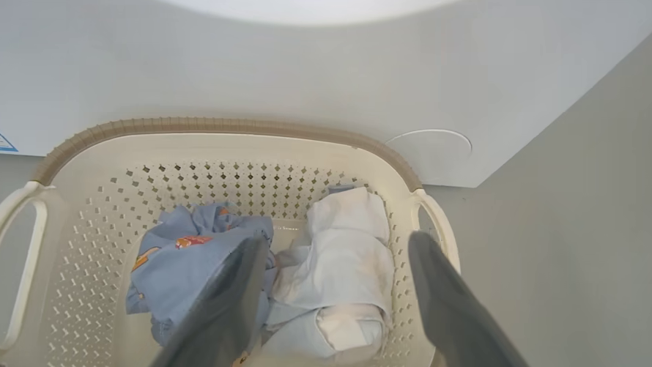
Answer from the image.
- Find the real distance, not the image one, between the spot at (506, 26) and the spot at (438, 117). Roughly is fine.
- 10 centimeters
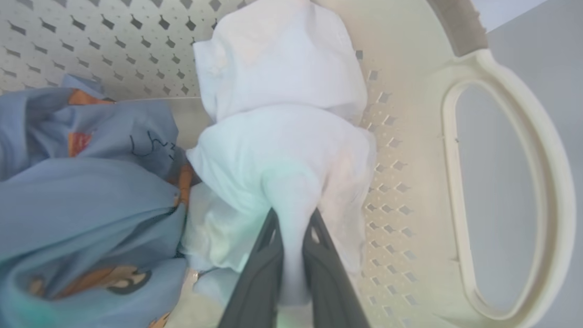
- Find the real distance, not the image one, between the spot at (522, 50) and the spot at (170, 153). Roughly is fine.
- 47 centimeters
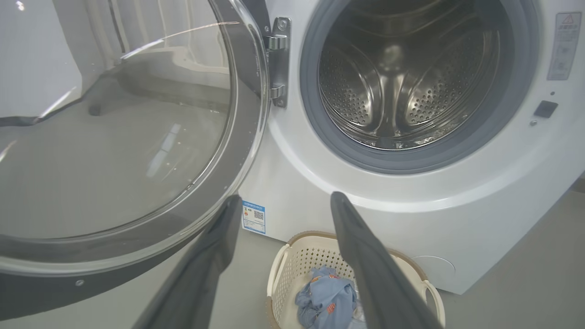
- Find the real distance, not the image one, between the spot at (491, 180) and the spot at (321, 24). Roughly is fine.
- 36 centimeters
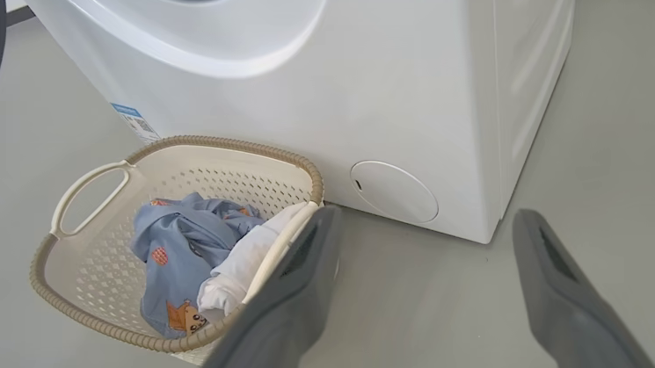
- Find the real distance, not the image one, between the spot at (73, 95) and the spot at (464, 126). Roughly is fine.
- 99 centimeters
